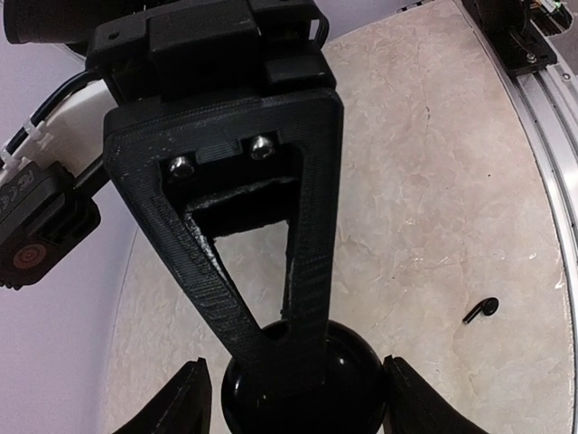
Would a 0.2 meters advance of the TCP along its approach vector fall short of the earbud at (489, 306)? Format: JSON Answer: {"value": false}
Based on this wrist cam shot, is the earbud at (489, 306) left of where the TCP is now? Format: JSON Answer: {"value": false}
